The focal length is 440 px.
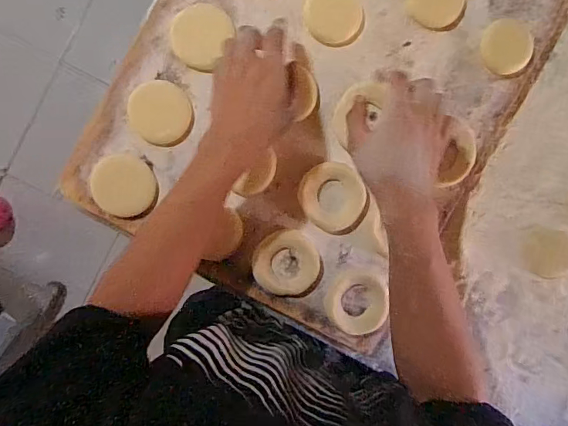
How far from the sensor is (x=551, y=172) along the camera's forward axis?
0.568 m

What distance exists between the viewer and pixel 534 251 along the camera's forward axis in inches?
22.93

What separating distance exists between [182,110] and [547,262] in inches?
19.97

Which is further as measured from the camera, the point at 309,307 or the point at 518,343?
the point at 518,343

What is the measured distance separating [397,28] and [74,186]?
0.425 m

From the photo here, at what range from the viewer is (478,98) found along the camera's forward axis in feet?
1.764

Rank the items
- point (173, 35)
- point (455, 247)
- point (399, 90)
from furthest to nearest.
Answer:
point (455, 247) → point (173, 35) → point (399, 90)

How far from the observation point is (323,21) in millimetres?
517

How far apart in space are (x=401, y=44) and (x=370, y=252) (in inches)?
10.01

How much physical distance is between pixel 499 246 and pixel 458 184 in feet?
0.371

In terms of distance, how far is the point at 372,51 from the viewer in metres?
0.522

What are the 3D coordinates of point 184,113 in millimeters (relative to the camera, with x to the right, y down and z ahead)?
(-117, -117, 518)

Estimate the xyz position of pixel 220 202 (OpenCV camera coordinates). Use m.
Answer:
(-0.064, -0.010, 0.444)

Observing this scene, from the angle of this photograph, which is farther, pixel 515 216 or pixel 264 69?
pixel 515 216

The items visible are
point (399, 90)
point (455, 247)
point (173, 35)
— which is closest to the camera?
point (399, 90)

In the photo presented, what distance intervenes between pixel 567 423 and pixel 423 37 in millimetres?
553

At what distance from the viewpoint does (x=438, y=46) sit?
530mm

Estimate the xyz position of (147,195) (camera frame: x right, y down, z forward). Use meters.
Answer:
(-0.161, -0.020, 0.518)

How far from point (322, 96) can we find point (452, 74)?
6.35 inches

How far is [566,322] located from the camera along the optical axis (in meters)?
0.601

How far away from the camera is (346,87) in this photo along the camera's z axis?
52.6 centimetres

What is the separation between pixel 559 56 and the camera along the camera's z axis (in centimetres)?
56.3

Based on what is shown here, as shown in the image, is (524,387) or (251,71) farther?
(524,387)
